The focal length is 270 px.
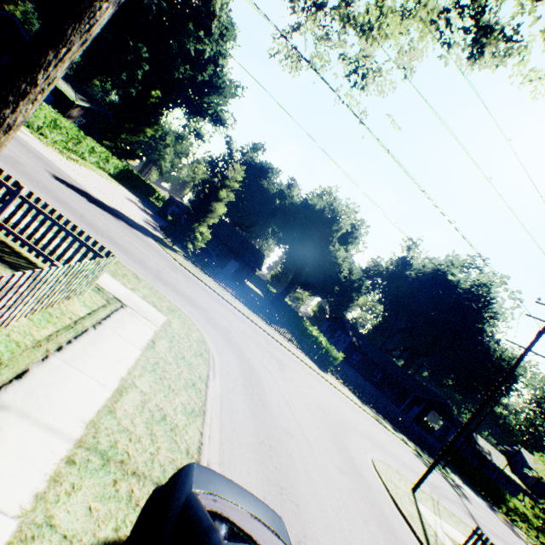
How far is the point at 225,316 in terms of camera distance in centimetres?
1608

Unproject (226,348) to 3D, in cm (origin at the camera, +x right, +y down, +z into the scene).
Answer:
(-192, 315, 1127)

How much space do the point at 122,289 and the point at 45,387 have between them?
5044 mm

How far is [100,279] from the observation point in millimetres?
8133

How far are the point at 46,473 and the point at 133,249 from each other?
12386 mm

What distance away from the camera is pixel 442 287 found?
6041 centimetres

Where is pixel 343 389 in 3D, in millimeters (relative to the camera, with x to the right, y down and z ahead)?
(6495, 10695, 24891)

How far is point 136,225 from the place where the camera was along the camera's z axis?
2006 cm

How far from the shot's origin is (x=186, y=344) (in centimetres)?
864

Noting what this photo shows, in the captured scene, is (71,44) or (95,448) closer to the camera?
(95,448)

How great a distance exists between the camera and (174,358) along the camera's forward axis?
7.31 m

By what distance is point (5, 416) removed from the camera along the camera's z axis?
324cm

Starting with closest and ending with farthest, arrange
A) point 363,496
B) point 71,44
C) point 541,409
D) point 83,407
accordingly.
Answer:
point 83,407
point 71,44
point 363,496
point 541,409

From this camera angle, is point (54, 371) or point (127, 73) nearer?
point (54, 371)

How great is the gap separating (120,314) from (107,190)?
22203 mm

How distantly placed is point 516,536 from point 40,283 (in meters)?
42.9

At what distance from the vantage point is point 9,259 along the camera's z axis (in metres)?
6.00

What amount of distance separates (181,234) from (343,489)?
1977 centimetres

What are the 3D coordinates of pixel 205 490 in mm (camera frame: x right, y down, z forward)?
(-724, 2356, 2951)

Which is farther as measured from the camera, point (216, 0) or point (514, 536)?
point (216, 0)

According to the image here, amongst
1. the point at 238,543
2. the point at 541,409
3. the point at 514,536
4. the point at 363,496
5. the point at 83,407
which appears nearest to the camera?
the point at 238,543

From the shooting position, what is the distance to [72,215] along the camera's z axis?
11.6 metres

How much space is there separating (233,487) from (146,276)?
10275 millimetres
